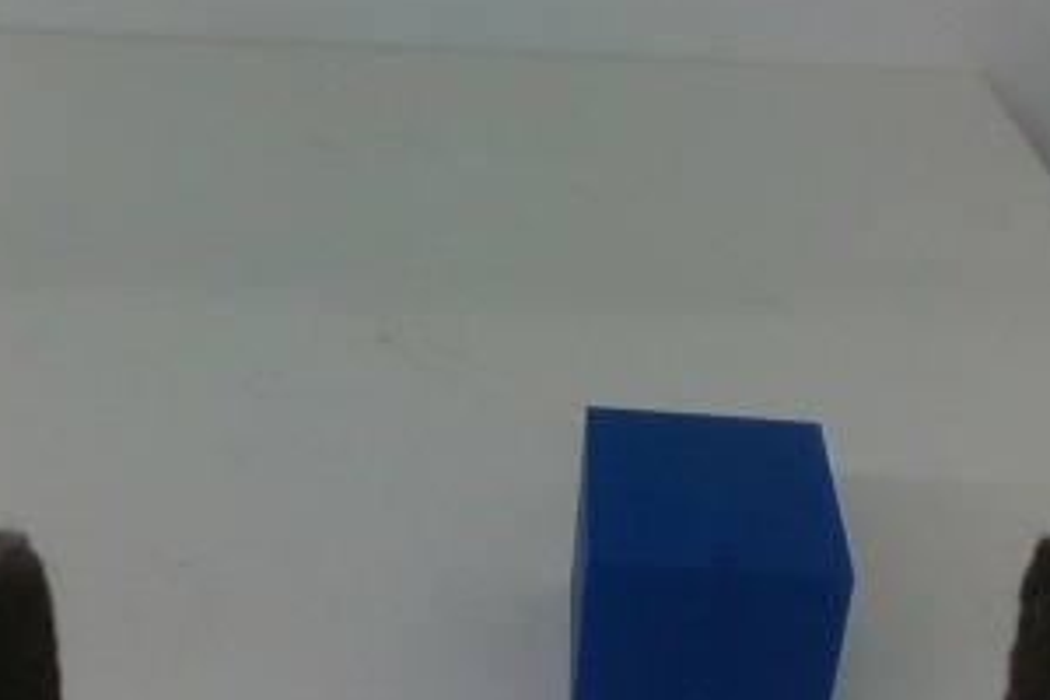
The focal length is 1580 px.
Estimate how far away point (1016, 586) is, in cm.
36.4
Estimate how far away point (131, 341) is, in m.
0.44
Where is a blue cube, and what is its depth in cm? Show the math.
Location: (712, 589)
Endpoints: (575, 577), (848, 598)
Size in the image = √((848 - 575)² + (598 - 577)²) = 274 px
Physical size ≈ 4.9 cm
Distance = focal length · physical size / size in the image = 1580 · 4.9 / 274 = 28.3 cm
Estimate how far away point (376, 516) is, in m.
0.38
